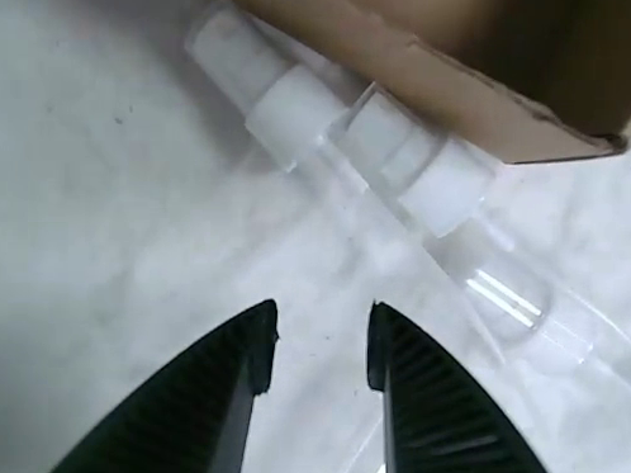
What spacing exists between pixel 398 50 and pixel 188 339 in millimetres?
103

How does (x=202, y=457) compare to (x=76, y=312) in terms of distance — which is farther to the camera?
(x=76, y=312)

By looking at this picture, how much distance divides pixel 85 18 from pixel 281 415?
0.13m

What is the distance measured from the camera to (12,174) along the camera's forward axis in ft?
0.54

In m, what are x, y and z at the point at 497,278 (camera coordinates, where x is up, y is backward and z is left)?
(-0.013, -0.180, -0.058)

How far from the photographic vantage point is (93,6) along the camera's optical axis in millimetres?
166

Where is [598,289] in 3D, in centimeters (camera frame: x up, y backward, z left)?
(-1.8, -19.0, -9.5)

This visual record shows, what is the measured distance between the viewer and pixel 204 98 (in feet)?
0.56

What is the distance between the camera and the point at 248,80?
16.7 centimetres

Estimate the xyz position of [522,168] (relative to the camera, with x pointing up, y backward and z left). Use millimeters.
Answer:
(23, -190, -69)

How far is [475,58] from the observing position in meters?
0.18

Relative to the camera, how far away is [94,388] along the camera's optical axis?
17.1 centimetres

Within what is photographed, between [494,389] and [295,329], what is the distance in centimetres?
7.0

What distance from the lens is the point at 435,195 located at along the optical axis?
0.545 feet

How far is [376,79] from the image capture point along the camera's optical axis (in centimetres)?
17.0

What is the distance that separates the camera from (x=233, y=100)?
0.17m

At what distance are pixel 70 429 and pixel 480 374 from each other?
0.13 m

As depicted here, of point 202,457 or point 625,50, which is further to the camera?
point 625,50

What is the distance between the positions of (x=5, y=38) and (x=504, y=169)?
15.4 cm

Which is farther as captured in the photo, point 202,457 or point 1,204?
point 1,204
